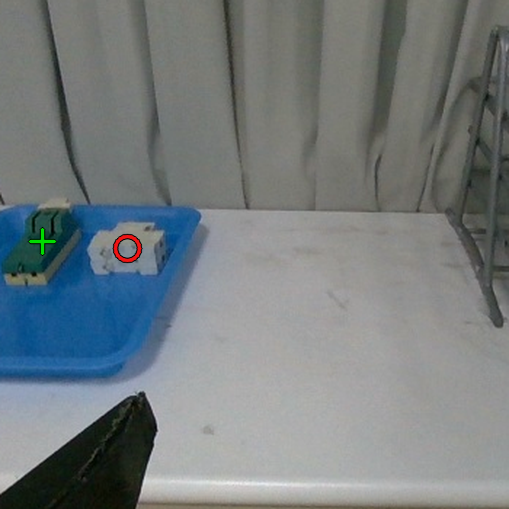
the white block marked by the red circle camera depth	0.645 m
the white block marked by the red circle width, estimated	0.084 m
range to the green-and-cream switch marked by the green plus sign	0.662 m
